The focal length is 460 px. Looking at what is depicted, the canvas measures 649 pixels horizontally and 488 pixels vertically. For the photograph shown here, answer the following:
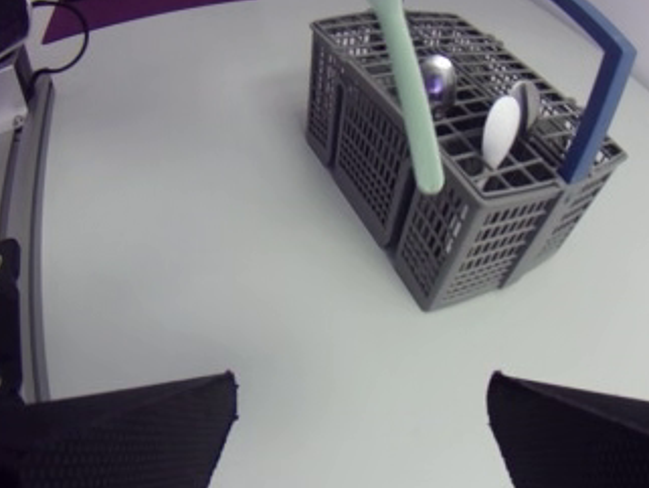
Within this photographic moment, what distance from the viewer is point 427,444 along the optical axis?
25.7 cm

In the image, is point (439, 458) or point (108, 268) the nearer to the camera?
point (439, 458)

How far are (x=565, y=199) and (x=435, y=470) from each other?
7.15 inches

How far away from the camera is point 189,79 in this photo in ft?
1.597

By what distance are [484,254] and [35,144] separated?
39.4 centimetres

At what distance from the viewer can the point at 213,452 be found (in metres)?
0.092

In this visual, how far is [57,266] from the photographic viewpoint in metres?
0.319

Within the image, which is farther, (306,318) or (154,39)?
(154,39)

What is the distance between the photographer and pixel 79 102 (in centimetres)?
45.6

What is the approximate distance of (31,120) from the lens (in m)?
0.374

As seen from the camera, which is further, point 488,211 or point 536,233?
point 536,233

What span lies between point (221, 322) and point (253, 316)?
22 millimetres

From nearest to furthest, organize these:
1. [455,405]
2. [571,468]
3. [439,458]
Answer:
[571,468], [439,458], [455,405]

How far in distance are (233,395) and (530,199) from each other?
19.3cm

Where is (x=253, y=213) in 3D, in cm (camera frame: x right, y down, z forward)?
(-5.7, -2.4, 36.5)

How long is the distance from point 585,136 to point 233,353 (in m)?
0.247

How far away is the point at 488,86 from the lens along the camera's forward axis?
0.998 feet

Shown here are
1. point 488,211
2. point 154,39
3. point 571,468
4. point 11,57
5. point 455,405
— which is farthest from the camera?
point 154,39

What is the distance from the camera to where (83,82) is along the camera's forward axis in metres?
0.484

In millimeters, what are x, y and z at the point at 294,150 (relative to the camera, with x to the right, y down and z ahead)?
(-28, -85, 416)

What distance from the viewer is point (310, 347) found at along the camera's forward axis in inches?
11.60

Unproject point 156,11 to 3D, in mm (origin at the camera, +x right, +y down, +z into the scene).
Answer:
(-266, -360, 616)
